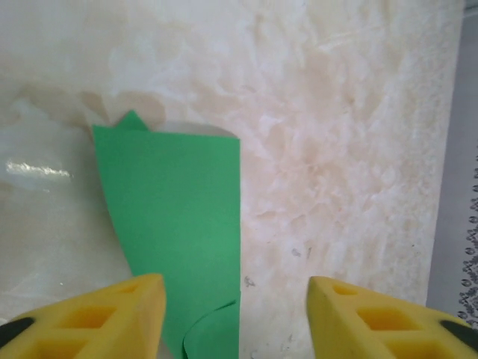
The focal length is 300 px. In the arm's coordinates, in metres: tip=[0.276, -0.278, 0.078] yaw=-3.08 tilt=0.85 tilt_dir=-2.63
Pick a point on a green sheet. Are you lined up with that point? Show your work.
Green sheet: at (172, 185)
Where the gripper would land if lowered vertically: (140, 243)
Offset right in the image ≈ 0.018 m
Offset up in the image ≈ 0.026 m
Image right, in the arm's axes = (cos(yaw), sin(yaw)) = (cos(-3.08), sin(-3.08)) = (-0.998, -0.062)
Image up, in the arm's axes = (-sin(yaw), cos(yaw)) = (0.062, -0.998)
Move = offset right × image right + offset up × image up = 0.018 × (-0.998, -0.062) + 0.026 × (0.062, -0.998) = (-0.016, -0.027) m
New position = tip + move = (0.276, -0.278) + (-0.016, -0.027) = (0.260, -0.305) m
Distance to move = √((-0.016)² + (-0.027)²) = 0.031 m
Lined up (within 0.02 m)? 0.031 ≥ 0.02, so no
